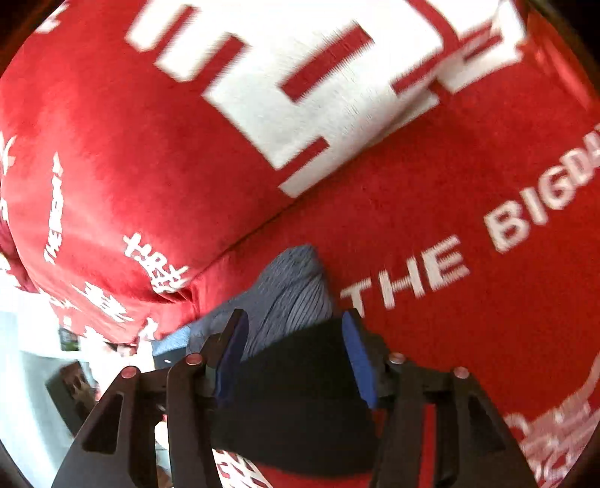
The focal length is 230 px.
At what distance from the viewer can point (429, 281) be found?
0.422ft

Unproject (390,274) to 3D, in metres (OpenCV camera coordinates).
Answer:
(0.066, 0.013, 0.149)

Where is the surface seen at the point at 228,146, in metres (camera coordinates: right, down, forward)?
(-0.053, -0.086, 0.162)

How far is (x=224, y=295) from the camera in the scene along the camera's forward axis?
1.011ft

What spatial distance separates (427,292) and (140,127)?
0.26 meters

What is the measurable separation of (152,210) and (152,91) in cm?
13.3

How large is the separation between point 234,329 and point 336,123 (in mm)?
146

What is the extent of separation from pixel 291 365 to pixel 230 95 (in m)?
0.19

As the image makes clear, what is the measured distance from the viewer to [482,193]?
109mm

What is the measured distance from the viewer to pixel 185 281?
326mm

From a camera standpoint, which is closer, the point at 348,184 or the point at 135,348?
the point at 348,184

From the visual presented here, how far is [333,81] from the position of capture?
0.12 metres

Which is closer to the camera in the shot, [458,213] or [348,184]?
[458,213]

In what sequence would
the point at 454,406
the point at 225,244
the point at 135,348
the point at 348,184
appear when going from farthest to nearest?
the point at 135,348
the point at 225,244
the point at 348,184
the point at 454,406

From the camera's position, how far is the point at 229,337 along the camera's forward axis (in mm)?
89

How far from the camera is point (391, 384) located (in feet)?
0.21

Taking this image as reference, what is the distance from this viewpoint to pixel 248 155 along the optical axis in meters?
0.17
